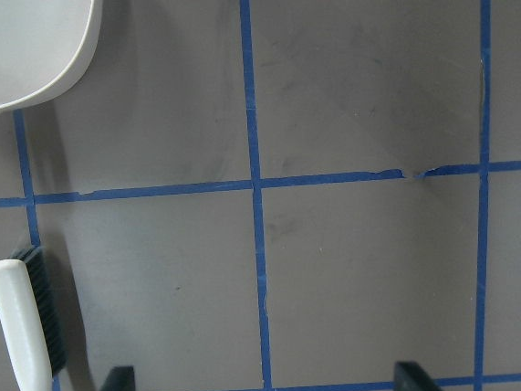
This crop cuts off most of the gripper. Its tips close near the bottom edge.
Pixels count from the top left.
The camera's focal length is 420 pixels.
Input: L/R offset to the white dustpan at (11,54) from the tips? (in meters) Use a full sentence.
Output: Measured left/right from the fingertips, the white dustpan at (11,54) sits 0.237m left.
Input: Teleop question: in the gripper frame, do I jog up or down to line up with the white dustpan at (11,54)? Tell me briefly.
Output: Move the gripper up.
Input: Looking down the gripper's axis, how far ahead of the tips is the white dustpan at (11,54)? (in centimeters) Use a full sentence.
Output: The approach depth from the fingertips to the white dustpan at (11,54) is about 28.9cm.
